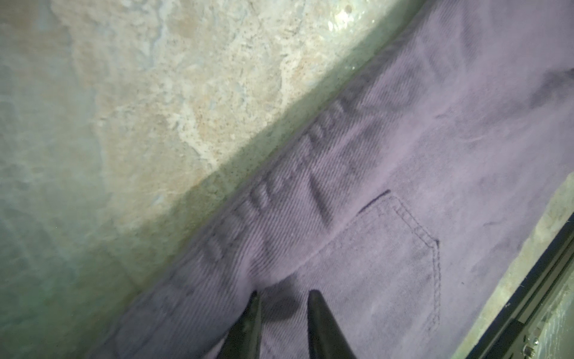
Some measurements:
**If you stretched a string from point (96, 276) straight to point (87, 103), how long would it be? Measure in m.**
Roughly 0.062m.

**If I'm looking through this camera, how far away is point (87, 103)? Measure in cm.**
It's roughly 7.2cm from the lens.

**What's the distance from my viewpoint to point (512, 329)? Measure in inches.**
Looks like 9.1in.

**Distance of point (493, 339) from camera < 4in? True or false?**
false

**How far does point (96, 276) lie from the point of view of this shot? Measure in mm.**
Depth: 79mm.

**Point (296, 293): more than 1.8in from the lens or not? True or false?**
true

